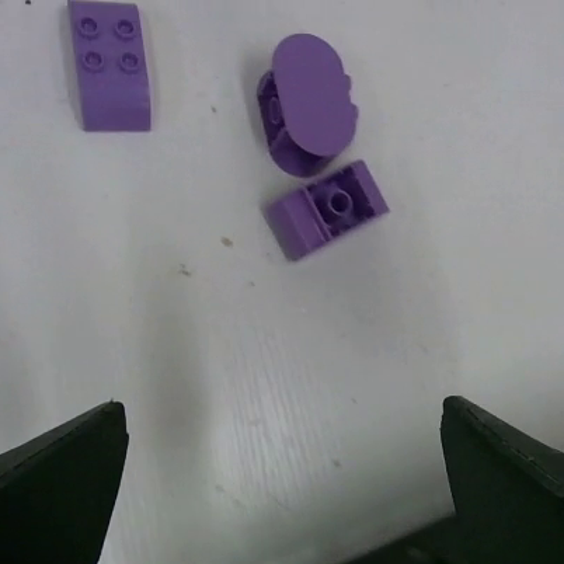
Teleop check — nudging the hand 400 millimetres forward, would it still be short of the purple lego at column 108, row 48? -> No
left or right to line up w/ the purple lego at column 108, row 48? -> Left
